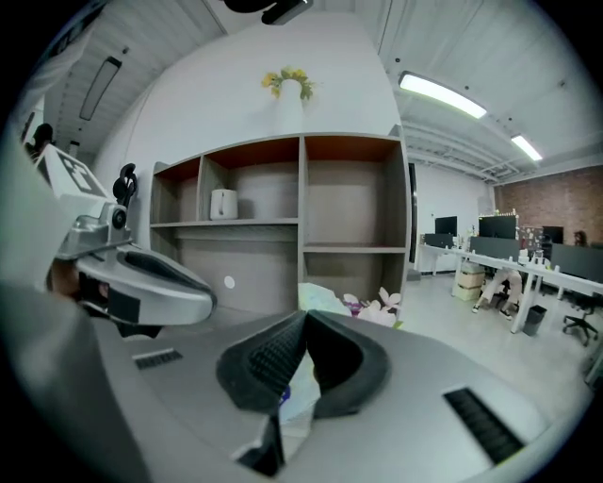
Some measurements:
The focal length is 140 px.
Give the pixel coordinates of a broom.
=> I don't see any broom in this image.
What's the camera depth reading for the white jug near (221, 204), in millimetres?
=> It's 367 mm away.
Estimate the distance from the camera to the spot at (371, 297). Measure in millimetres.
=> Close to 438 mm.
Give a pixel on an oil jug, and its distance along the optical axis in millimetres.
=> I can't spot any oil jug.
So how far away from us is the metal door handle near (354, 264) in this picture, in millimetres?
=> I don't see any metal door handle in this image.
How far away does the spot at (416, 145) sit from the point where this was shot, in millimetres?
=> Maybe 2221 mm.
